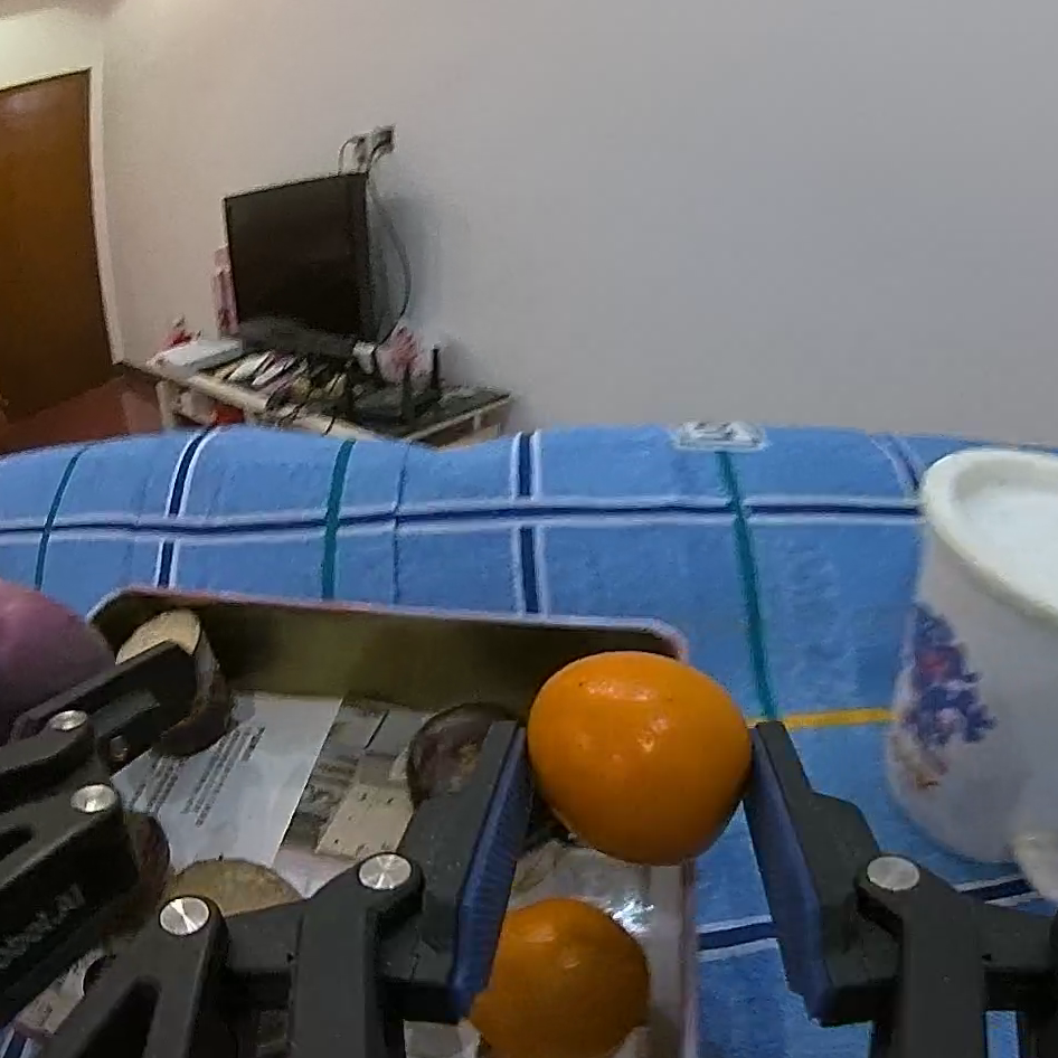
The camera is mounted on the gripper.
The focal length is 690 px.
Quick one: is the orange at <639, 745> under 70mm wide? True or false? True
